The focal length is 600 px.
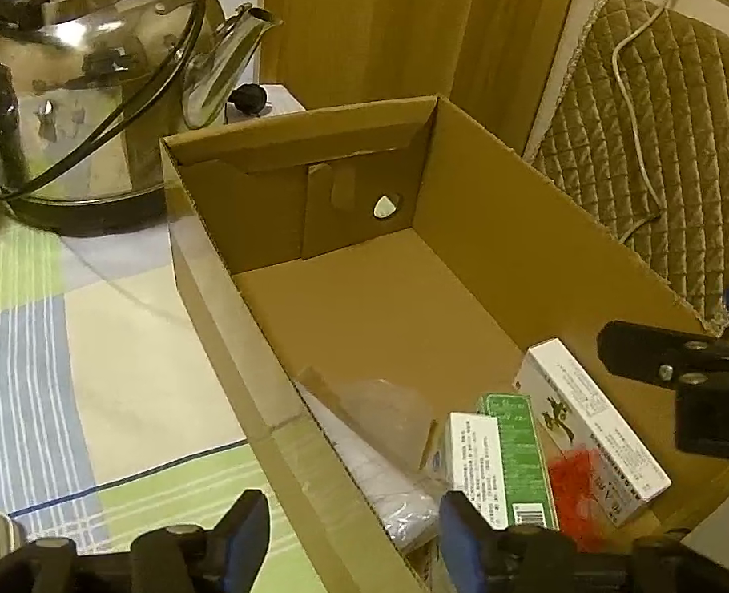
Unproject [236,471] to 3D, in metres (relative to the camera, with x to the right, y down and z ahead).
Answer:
(-0.075, 0.102, 0.335)

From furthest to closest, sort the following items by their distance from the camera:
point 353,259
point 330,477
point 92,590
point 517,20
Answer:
1. point 517,20
2. point 353,259
3. point 330,477
4. point 92,590

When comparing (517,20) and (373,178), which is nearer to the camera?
(373,178)

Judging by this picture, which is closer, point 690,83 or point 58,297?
point 58,297

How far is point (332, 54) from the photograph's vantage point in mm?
723

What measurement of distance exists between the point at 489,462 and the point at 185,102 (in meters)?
0.34

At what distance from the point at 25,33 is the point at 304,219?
265 millimetres

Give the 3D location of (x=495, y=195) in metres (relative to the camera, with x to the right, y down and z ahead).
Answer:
(0.092, -0.072, 0.414)

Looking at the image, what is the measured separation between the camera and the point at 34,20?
12.23 inches

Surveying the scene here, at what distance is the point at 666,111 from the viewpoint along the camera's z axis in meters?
0.69

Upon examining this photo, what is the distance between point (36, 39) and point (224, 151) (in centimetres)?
18.1

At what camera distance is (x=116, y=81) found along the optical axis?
1.303 feet

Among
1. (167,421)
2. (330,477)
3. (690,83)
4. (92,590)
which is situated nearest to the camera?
(92,590)

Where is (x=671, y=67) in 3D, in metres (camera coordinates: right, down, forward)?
(0.398, -0.309, 0.668)

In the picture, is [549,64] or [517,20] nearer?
[517,20]

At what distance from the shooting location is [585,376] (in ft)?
1.20

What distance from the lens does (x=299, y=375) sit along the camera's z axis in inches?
15.35

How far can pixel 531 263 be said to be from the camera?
0.40m

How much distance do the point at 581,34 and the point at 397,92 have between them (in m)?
0.29

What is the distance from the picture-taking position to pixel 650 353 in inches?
7.07

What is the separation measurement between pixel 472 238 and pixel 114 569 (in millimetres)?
396

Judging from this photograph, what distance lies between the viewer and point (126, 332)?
1.312ft

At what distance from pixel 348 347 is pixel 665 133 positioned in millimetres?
556
